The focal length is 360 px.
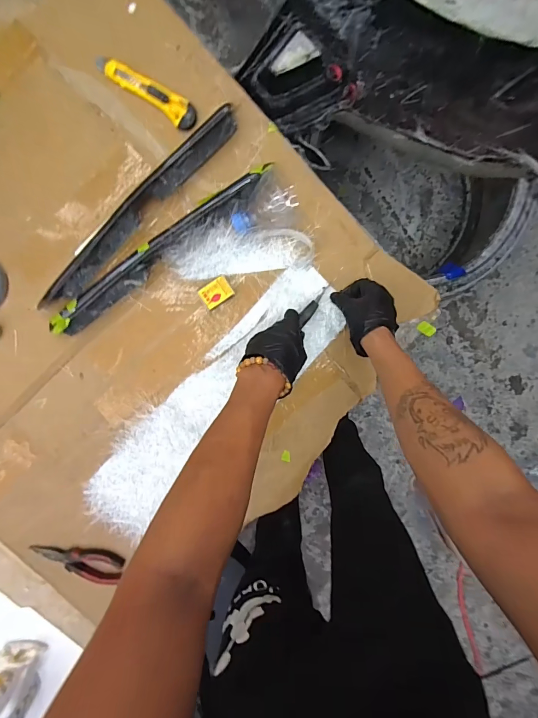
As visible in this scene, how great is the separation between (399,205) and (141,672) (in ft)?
3.981

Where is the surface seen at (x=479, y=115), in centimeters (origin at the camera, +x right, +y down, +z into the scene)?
(35.9, -41.5, 61.2)

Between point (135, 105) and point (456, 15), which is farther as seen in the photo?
point (456, 15)

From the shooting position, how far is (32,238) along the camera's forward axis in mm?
560

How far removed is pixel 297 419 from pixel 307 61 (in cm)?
72.3

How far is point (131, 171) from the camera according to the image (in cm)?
56.2

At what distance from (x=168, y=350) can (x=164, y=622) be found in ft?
1.424

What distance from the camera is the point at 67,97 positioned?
0.535 meters

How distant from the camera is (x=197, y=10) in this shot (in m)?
1.033

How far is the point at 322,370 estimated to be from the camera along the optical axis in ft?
1.952

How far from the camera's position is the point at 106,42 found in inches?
20.85

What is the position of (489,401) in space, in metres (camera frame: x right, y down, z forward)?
(0.738, 0.141, 1.204)

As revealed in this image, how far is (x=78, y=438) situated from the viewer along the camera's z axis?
1.935 ft

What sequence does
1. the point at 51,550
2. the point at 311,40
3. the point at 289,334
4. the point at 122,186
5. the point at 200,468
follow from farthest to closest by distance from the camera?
the point at 311,40
the point at 51,550
the point at 122,186
the point at 289,334
the point at 200,468

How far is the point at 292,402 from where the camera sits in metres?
0.607

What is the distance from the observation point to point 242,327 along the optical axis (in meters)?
0.581

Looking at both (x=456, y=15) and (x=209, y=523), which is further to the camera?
(x=456, y=15)

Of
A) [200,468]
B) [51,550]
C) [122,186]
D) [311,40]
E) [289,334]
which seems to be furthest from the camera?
[311,40]

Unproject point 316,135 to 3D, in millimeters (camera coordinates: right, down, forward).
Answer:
(111, -523, 841)

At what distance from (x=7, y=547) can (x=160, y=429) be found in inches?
13.77

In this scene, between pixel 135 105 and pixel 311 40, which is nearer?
pixel 135 105

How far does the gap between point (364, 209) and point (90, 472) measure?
102.1cm

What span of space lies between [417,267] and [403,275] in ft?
2.122
